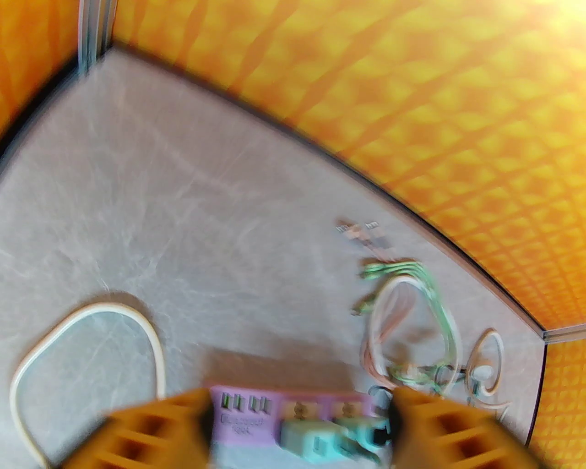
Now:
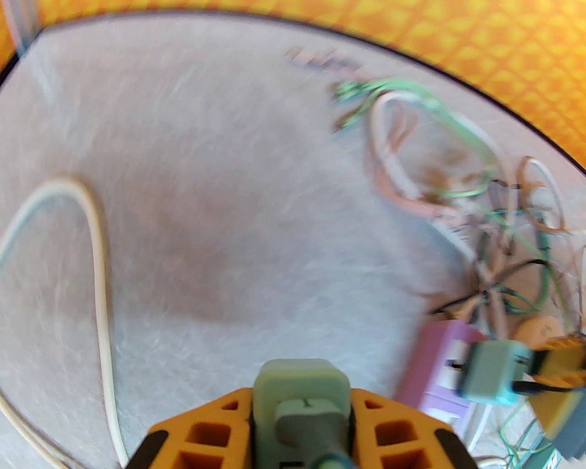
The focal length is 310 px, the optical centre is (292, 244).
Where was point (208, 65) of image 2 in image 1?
[273, 216]
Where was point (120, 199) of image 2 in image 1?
[180, 338]
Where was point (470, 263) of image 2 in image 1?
hidden
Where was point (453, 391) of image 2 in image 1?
out of view
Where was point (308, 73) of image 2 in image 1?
[348, 249]
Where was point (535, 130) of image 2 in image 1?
[507, 297]
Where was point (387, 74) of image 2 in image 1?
[408, 256]
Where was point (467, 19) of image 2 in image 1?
[495, 215]
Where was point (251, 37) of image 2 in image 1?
[315, 188]
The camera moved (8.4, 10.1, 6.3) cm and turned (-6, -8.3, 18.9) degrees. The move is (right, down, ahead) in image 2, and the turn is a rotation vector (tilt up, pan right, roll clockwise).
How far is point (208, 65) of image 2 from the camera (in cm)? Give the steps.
In image 1: (273, 216)
Lens distortion: too large to triangulate
Depth ≈ 22.7 cm
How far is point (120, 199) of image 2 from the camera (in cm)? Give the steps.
In image 1: (180, 338)
Lens distortion: too large to triangulate
Depth ≈ 18.0 cm
